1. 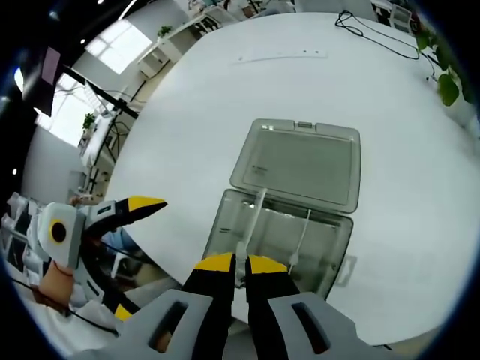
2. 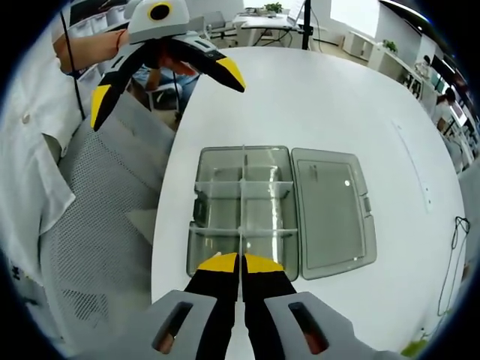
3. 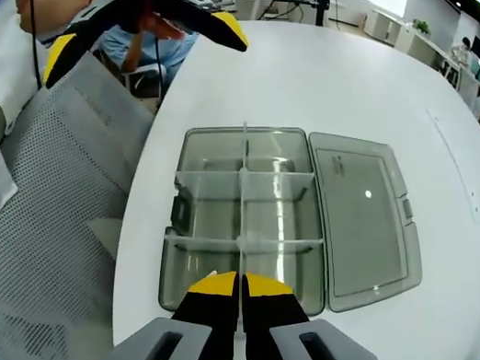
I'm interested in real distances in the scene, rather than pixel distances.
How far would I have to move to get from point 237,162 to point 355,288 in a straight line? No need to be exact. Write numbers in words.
seventeen centimetres
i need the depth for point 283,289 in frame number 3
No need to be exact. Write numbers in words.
eight centimetres
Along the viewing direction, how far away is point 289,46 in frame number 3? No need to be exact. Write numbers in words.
thirty-eight centimetres
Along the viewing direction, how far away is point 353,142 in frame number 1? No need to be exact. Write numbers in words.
seventeen centimetres
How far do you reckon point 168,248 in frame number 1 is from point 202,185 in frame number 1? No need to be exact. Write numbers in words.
fourteen centimetres
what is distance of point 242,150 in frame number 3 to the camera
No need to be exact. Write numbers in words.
twenty centimetres
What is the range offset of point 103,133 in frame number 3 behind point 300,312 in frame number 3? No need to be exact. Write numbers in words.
fourteen centimetres
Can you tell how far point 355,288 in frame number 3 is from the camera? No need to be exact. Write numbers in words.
twelve centimetres
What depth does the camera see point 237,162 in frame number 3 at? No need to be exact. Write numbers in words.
twenty-one centimetres
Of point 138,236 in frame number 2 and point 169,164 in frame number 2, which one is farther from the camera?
point 169,164 in frame number 2
